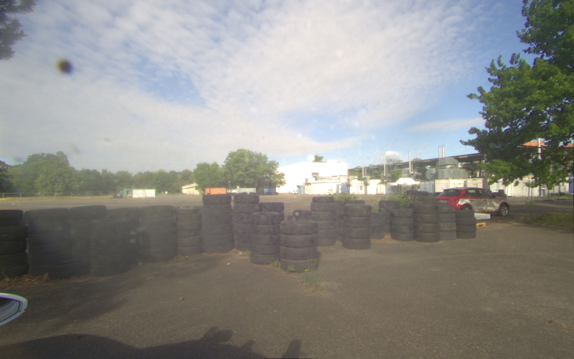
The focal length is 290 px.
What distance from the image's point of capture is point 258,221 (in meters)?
5.60

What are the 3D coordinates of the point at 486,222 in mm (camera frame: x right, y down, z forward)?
(8599, 1566, 12656)

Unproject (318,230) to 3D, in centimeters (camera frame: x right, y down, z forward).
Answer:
(55, 78, 521)

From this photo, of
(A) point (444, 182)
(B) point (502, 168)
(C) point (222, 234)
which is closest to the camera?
(C) point (222, 234)

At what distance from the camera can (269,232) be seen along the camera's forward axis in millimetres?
5542

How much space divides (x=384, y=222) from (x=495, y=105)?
5188mm

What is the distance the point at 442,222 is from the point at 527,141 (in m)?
4.80

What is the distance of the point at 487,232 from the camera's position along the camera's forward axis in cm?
1016

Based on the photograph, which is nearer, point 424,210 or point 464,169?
point 424,210

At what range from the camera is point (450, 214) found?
8450 mm

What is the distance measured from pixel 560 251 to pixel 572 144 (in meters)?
6.91

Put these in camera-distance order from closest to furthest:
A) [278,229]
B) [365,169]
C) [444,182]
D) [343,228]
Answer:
1. [278,229]
2. [343,228]
3. [444,182]
4. [365,169]

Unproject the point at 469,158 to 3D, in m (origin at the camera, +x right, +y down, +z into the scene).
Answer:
(34.32, -4.75, 55.35)

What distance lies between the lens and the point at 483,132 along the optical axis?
1212cm

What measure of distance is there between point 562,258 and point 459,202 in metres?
8.20

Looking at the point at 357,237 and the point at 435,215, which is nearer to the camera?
the point at 357,237

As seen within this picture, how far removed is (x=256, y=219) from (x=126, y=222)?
7.65 feet

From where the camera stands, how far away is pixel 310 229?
5012mm

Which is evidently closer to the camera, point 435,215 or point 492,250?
point 492,250

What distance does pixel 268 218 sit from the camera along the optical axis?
558 centimetres

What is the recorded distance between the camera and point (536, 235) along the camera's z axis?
30.1 feet

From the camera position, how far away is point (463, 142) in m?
12.9

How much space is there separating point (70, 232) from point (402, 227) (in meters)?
7.95
